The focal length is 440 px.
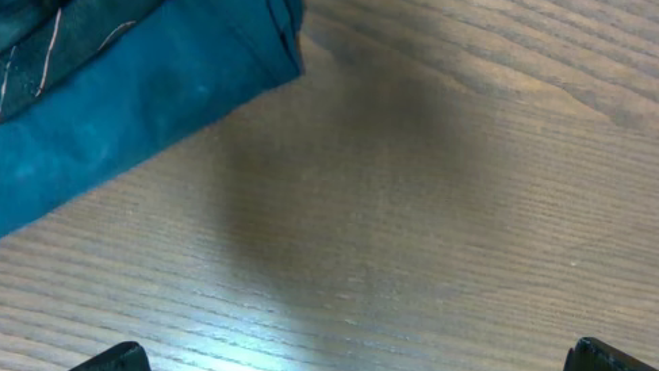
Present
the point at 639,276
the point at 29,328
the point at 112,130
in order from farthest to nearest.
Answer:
the point at 639,276 → the point at 29,328 → the point at 112,130

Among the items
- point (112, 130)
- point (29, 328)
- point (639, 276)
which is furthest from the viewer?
point (639, 276)

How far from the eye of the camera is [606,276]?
226 mm

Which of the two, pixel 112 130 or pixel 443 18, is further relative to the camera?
pixel 443 18

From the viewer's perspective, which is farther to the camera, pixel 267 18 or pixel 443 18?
pixel 443 18

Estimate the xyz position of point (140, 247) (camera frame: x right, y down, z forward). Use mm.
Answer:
(-90, 29, 214)

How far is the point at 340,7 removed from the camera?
0.240 m

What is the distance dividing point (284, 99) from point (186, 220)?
7.8 centimetres

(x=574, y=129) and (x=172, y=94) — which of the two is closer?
(x=172, y=94)

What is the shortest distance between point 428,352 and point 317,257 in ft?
0.241

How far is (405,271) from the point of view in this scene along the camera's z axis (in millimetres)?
220

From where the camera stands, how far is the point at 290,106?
0.229 metres

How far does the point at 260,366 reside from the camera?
20.8cm

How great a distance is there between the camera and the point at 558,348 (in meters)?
0.218

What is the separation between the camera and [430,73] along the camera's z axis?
0.779ft

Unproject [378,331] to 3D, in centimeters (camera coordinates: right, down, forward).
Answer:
(2.4, 7.2, 21.4)

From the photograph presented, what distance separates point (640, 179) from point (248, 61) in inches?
8.69

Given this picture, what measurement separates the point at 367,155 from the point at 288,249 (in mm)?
63

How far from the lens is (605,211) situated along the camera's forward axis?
232mm

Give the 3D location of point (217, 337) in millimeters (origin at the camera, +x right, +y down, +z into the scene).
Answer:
(-53, 73, 209)

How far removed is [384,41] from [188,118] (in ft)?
0.366

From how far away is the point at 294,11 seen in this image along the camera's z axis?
224 millimetres

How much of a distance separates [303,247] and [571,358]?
14.4 centimetres
